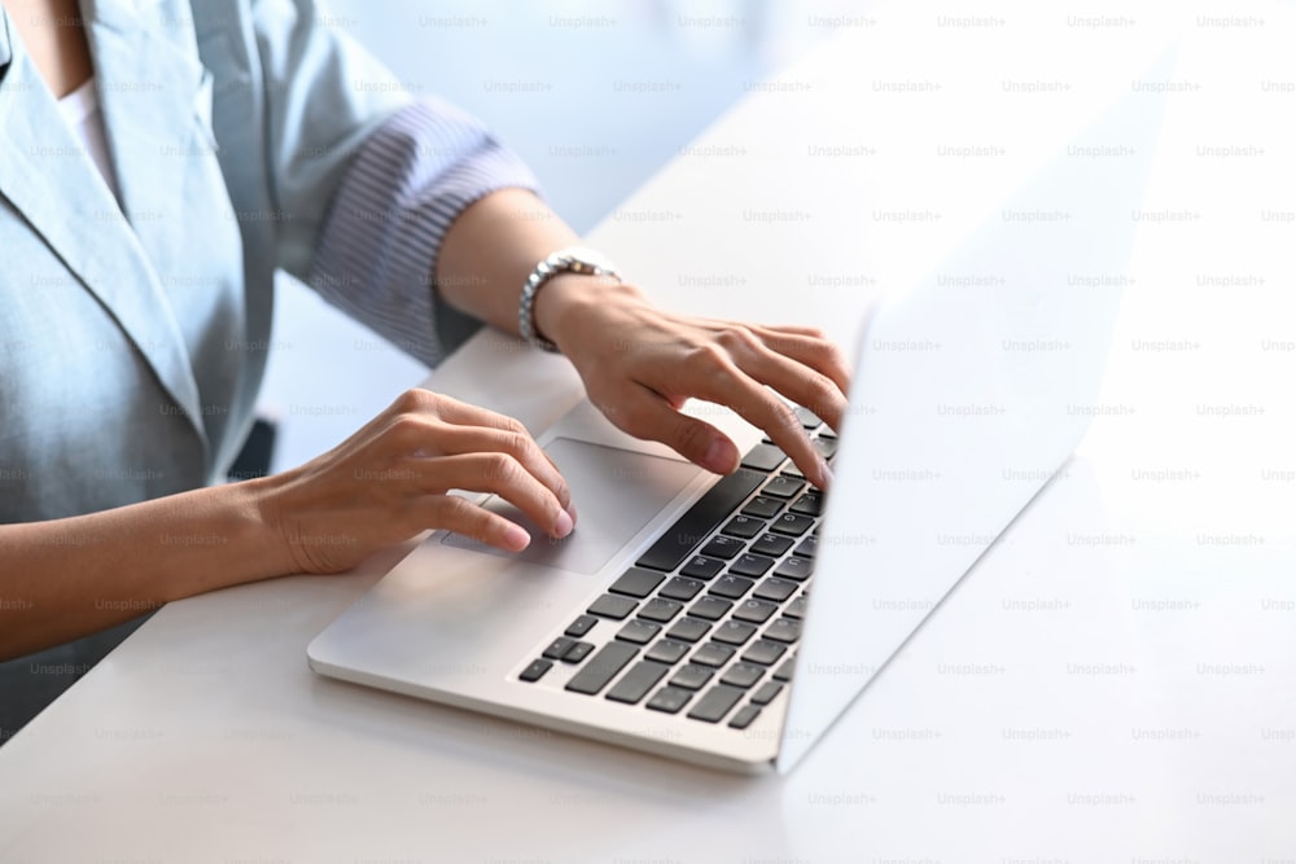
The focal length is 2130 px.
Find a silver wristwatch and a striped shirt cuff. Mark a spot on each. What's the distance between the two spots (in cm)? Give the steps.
Silver wristwatch: pixel (548, 272), depth ≈ 122.8 cm
Striped shirt cuff: pixel (408, 224), depth ≈ 132.1 cm
Difference across the image ≈ 9.8 cm
Depth difference = 132.1 − 122.8 = 9.3 cm
Total distance = √(difference across the image² + depth difference²) = √(9.8² + 9.3²) = 13.5 cm
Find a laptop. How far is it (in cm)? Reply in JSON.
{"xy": [767, 544], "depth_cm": 102.2}
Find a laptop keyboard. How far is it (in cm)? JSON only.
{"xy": [706, 600], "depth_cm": 98.3}
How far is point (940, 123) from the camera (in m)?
1.440
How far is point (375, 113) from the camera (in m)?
1.363
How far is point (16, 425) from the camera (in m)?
1.193
